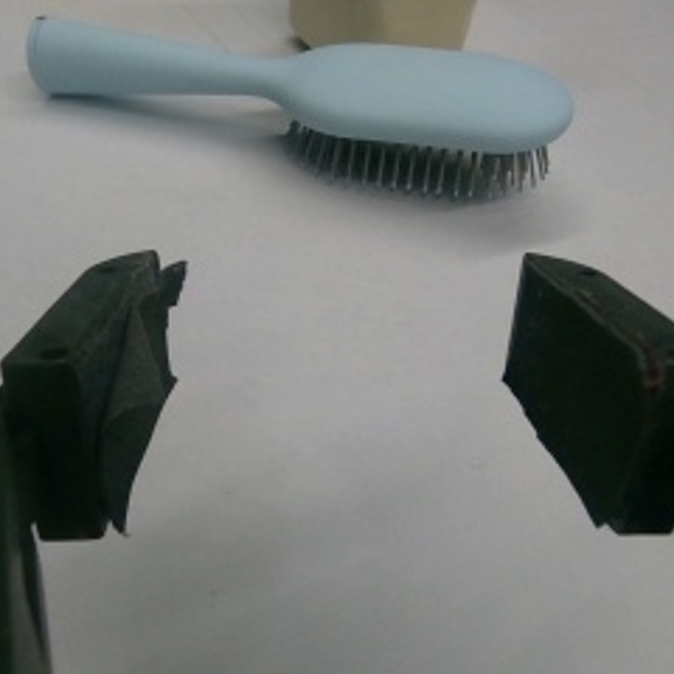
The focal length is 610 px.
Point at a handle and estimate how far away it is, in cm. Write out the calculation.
Location: (88, 60)
Edge pixels: (29, 55), (267, 58)
Size in the image = sqrt((267 - 29)^2 + (58 - 55)^2) = 238 px
True size: about 9.9 cm
Distance from the camera = focal length * true size / size in the image = 610 * 9.9 / 238 = 25.4 cm
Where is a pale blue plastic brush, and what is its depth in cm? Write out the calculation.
Location: (433, 122)
Edge pixels: (33, 71), (557, 137)
Size in the image = sqrt((557 - 33)^2 + (137 - 71)^2) = 528 px
True size: about 21.6 cm
Distance from the camera = focal length * true size / size in the image = 610 * 21.6 / 528 = 25.0 cm
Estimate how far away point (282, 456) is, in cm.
16.2
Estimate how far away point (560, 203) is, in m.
0.269
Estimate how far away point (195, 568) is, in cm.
13.8
